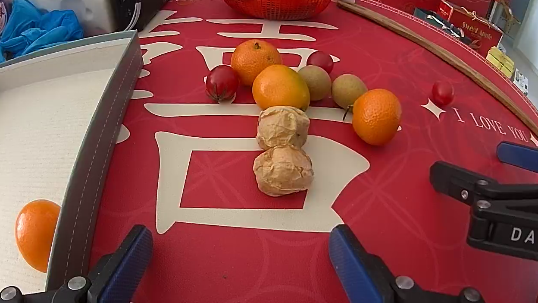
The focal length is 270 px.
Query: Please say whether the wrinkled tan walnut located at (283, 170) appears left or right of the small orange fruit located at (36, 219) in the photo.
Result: right
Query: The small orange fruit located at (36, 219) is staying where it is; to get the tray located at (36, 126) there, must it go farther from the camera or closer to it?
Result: closer
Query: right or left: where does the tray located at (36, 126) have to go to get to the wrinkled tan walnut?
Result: right
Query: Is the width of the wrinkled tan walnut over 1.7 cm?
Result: yep
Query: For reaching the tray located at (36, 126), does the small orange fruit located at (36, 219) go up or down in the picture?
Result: up
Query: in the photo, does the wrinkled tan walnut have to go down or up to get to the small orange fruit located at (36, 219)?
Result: down
